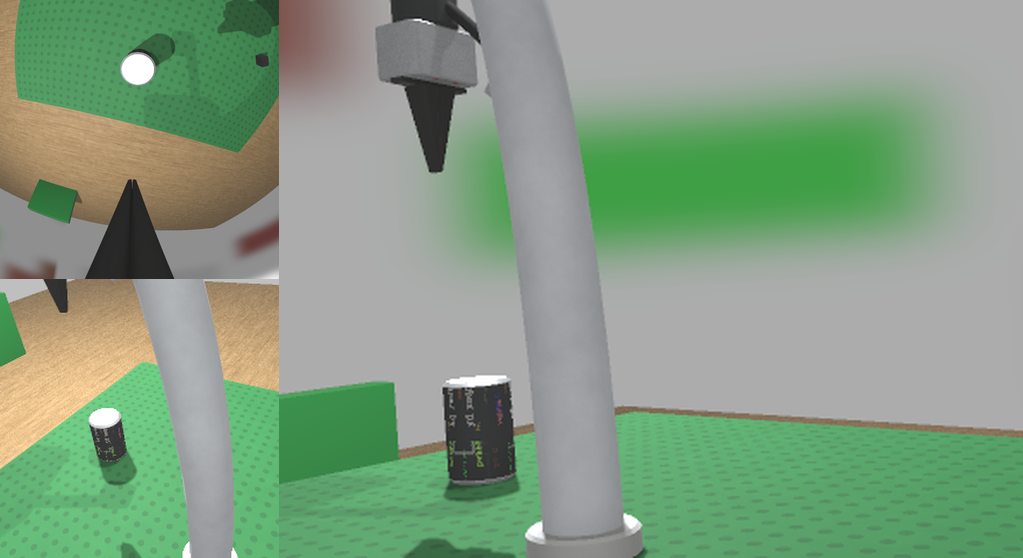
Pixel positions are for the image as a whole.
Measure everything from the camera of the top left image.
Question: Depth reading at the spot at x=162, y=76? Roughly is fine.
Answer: 38 centimeters

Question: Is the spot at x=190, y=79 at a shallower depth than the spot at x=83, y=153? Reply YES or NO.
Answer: YES

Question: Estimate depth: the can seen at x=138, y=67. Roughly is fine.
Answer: 26 centimeters

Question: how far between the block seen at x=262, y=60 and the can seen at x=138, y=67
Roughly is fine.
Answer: 39 centimeters

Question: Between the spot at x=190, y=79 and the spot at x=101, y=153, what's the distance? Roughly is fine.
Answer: 146 centimeters

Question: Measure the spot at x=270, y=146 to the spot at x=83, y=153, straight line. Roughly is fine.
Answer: 273 centimeters

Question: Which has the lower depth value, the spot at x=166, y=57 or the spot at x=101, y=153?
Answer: the spot at x=166, y=57

